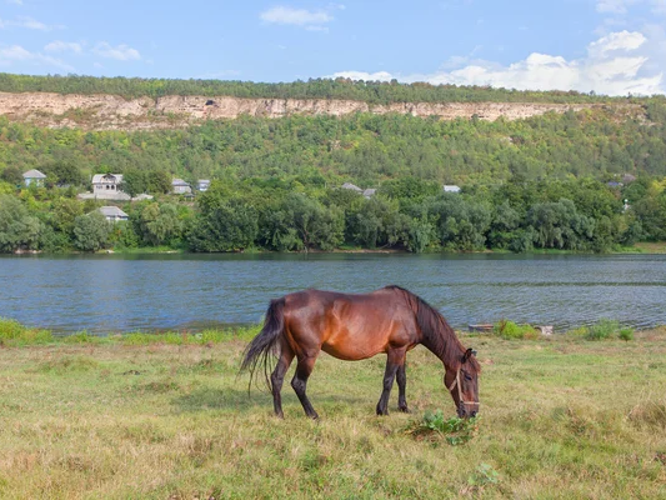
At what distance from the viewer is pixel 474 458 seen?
20.6ft

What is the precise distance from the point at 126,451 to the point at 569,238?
79.8 m

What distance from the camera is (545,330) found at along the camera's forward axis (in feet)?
77.0

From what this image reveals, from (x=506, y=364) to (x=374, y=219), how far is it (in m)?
64.6

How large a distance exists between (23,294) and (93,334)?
15.5m

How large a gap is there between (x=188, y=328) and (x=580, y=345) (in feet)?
52.7

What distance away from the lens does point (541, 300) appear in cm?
3513

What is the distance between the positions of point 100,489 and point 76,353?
13844mm

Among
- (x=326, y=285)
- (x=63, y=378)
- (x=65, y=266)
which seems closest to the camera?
(x=63, y=378)

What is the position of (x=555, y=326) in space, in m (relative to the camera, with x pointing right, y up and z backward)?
(10.01, -3.46, -26.64)

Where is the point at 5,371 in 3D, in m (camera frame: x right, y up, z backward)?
(-7.42, -2.76, -13.11)

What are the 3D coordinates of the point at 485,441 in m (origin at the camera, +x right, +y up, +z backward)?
(1.76, -2.21, -6.81)

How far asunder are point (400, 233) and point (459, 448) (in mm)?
72729

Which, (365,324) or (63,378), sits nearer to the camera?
(365,324)

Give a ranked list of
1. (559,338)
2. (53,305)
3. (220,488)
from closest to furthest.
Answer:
(220,488)
(559,338)
(53,305)

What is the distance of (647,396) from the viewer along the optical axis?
922cm

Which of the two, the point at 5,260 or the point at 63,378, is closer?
the point at 63,378

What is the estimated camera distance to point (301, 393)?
7879 mm

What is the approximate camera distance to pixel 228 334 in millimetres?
21676

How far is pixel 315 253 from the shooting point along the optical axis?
3038 inches

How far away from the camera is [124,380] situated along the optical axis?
39.2 feet

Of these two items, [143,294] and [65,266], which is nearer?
[143,294]

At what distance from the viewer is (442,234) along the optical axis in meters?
79.4
